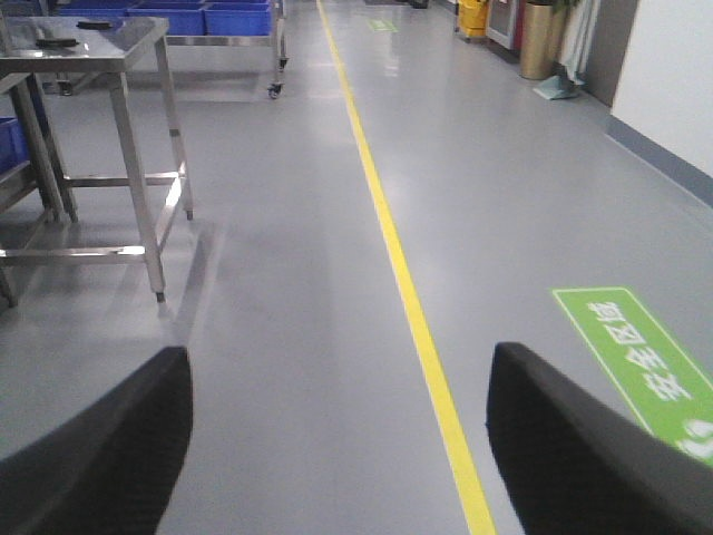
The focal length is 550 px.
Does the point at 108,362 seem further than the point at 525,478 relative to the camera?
Yes

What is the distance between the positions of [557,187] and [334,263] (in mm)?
1236

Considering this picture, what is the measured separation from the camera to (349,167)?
274.4cm

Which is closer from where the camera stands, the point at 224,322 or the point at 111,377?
the point at 111,377

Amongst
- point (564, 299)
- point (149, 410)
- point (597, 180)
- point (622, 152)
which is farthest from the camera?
point (622, 152)

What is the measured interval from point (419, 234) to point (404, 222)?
0.115 m

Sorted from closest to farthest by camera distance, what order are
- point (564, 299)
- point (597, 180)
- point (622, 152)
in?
point (564, 299), point (597, 180), point (622, 152)

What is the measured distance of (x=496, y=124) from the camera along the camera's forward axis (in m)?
3.343

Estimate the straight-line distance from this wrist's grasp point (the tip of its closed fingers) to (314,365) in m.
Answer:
1.468

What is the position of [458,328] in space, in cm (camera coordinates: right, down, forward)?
(35.3, 26.3, 170.5)

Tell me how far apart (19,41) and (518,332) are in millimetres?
1674

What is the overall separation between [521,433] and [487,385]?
1487 millimetres

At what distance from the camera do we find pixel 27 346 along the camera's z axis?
1606 mm

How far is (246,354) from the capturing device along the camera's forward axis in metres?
1.584

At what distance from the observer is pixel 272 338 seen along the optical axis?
164.8cm

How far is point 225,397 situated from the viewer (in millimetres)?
1448

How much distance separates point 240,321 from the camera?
171.3cm

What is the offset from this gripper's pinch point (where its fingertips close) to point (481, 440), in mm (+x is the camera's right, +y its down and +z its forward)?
(333, 450, 1223)

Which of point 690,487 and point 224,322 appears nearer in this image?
point 690,487

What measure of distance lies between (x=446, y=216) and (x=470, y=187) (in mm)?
329

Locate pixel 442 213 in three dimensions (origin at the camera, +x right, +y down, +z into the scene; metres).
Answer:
(0.419, -0.128, 2.345)

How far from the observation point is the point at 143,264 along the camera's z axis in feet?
6.479

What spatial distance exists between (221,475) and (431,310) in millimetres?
826

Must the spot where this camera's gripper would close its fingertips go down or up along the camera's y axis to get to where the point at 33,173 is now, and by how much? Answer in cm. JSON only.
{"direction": "up", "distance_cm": 29.6}

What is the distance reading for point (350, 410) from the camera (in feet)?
4.648

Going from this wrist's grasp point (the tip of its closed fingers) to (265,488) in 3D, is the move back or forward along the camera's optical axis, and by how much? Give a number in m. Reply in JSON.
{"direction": "forward", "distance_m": 1.104}

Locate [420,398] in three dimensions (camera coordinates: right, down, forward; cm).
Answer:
(20.1, 40.9, 145.5)
